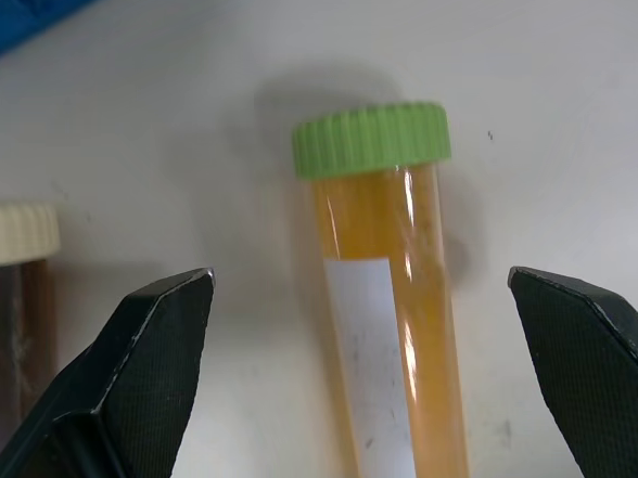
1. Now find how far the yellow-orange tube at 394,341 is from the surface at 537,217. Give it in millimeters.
53 mm
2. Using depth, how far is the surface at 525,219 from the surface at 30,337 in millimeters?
136 mm
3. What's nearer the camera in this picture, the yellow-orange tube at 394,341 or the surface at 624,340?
the surface at 624,340
